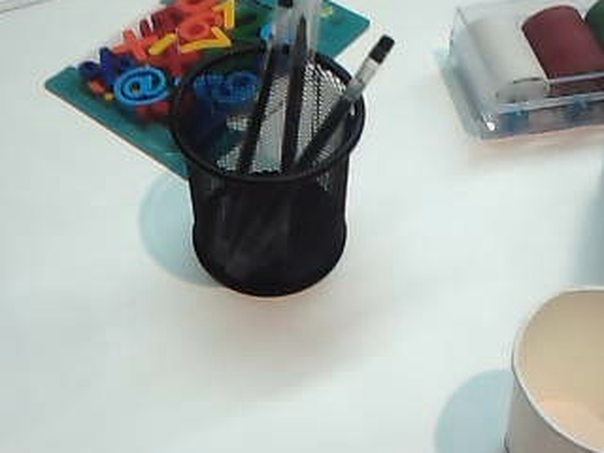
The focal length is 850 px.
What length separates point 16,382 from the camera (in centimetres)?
41.6

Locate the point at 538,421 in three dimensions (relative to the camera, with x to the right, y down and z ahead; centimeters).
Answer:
(8.6, 7.1, 32.0)

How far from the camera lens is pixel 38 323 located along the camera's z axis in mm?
435

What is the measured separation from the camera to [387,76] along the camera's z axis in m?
0.55

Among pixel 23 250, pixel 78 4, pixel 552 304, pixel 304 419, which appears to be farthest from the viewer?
pixel 78 4

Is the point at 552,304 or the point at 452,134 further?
the point at 452,134

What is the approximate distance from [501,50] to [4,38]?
323mm

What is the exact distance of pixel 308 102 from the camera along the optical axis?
0.42 meters

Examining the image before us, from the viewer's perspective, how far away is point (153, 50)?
0.54 m

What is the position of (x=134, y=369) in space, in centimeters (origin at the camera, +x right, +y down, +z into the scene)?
(-8.1, 6.9, 42.0)

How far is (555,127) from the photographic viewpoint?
0.51 m

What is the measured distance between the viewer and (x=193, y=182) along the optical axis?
1.326 feet

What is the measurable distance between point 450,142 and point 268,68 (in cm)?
15.1

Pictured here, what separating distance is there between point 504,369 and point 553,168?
0.14 m

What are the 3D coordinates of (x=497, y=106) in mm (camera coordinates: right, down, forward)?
(112, -69, 492)

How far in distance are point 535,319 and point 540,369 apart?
0.169 ft

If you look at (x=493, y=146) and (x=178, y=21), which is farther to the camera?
(x=178, y=21)

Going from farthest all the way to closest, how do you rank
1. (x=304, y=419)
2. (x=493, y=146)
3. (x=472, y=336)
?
1. (x=493, y=146)
2. (x=472, y=336)
3. (x=304, y=419)

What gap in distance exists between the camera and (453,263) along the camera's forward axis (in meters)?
0.46

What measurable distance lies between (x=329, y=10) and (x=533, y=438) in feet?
1.13

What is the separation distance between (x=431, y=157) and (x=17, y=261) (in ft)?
0.79

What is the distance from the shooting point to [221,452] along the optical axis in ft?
1.30
